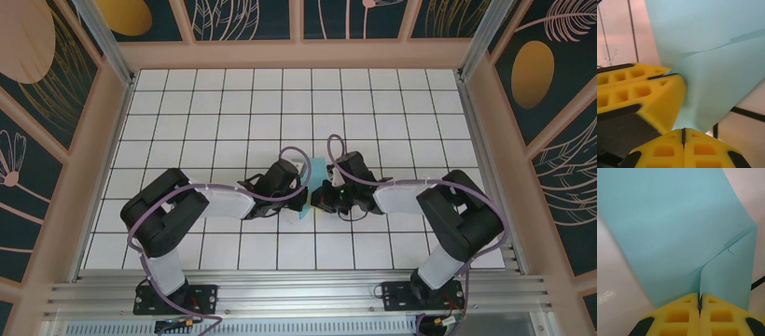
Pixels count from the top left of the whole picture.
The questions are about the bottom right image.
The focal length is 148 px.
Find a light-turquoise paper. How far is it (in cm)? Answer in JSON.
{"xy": [672, 224], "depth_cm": 10.0}
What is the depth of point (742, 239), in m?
0.118
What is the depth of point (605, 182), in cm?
8.9
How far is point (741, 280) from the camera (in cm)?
11.0
